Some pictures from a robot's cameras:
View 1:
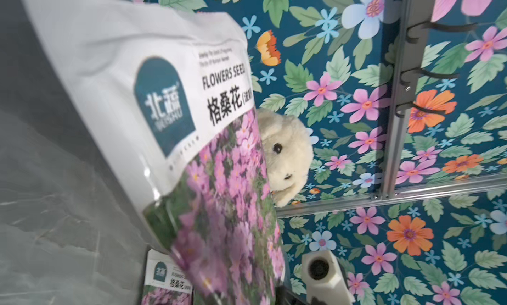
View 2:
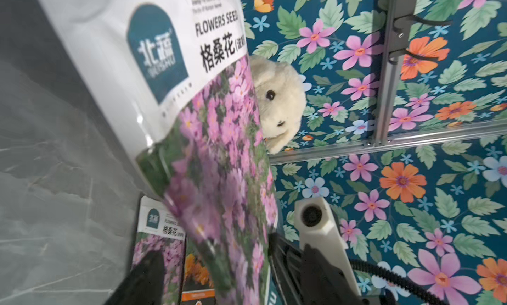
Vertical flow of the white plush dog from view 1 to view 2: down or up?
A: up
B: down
A
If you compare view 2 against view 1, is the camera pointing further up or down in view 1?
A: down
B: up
B
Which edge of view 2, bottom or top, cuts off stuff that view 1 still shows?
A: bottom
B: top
B
